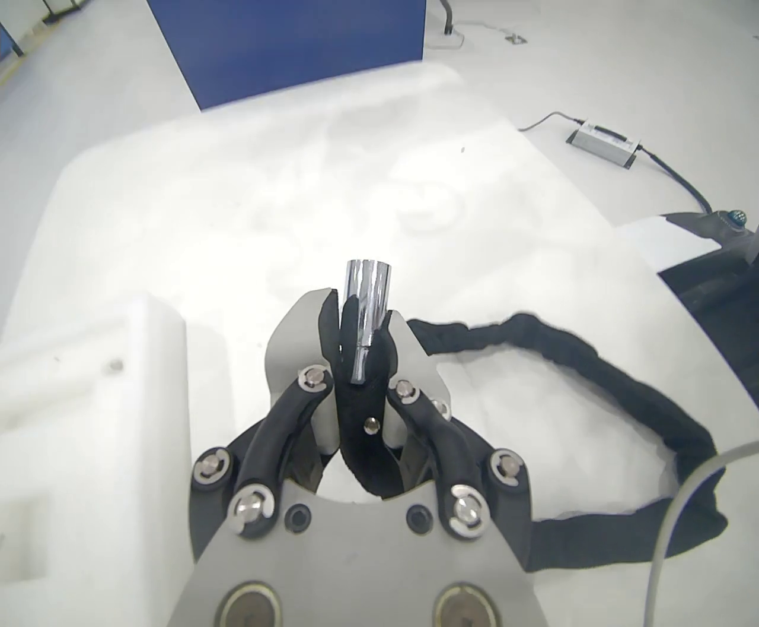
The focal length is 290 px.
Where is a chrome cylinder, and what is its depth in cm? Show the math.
Position in the image: (367, 277)
Endpoints: (357, 383), (369, 260)
Span in the image = sqrt((369 - 357)^2 + (383 - 260)^2) = 124 px
Actual span: about 5.4 cm
Depth = focal length * actual span / span in the image = 290 * 5.4 / 124 = 12.6 cm
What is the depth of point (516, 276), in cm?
23.8
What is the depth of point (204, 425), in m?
0.201
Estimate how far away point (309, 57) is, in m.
0.434
